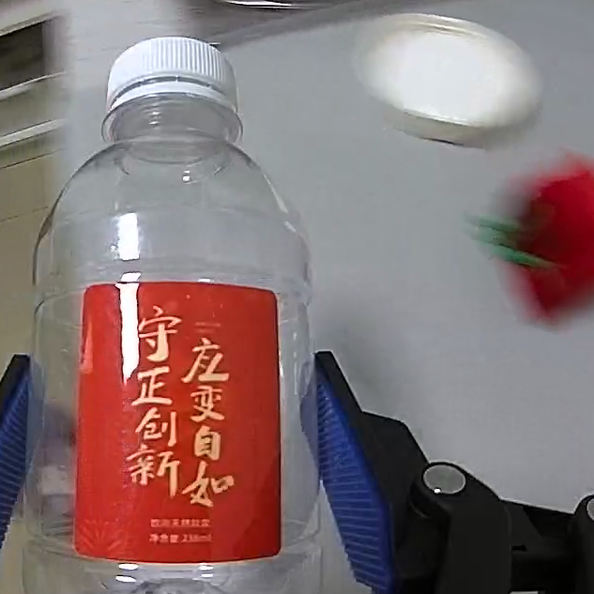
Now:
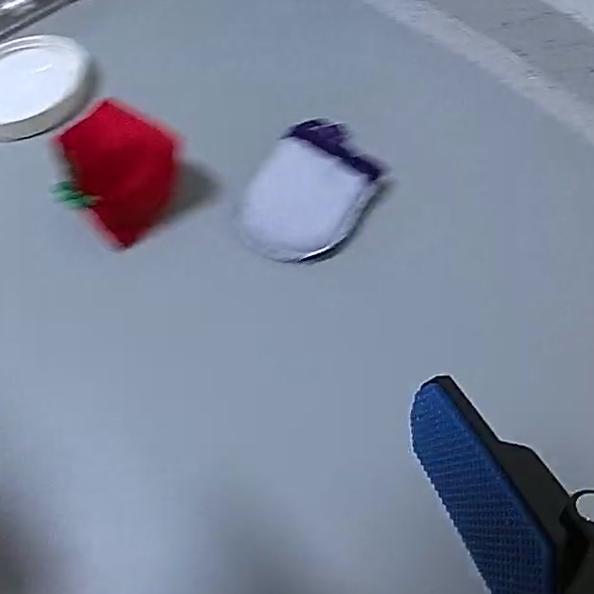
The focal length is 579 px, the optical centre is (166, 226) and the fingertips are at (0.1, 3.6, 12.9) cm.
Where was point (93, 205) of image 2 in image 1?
[530, 267]
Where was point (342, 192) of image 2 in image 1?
out of view
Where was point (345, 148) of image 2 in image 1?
out of view
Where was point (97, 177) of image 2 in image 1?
[558, 243]
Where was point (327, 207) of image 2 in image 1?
out of view
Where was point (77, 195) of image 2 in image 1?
[511, 246]
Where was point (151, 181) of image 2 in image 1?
out of view
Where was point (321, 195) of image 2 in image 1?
out of view
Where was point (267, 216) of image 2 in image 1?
out of view
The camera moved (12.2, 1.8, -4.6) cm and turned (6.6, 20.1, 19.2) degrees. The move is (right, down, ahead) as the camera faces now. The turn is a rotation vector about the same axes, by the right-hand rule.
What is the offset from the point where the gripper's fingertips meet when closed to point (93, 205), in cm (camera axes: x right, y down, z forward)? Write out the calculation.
Match in image 1: (530, 267)
Lens distortion: too large to triangulate
Depth by eye ~ 30.1 cm
Right of the camera = (x - centre x) * depth / focal length = (93 - 166) * 30.1 / 579 = -3.8 cm
Down from the camera = (y - centre y) * depth / focal length = (205 - 226) * 30.1 / 579 = -1.1 cm
Offset = (right, down, depth) - fingertips = (-3.8, -1.1, 30.1) - (0.1, 3.6, 12.9) = (-3.9, -4.7, 17.2) cm
Between the fingers? no
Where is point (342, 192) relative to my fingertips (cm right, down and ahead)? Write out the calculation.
Match in image 1: out of view, so can't triangulate
Depth by eye ~ 30.1 cm
Right of the camera ~ 9.5 cm
Down from the camera ~ -1.8 cm
Offset = (right, down, depth) - fingertips = (9.5, -1.8, 30.1) - (0.1, 3.6, 12.9) = (9.4, -5.4, 17.2) cm
Between the fingers? no
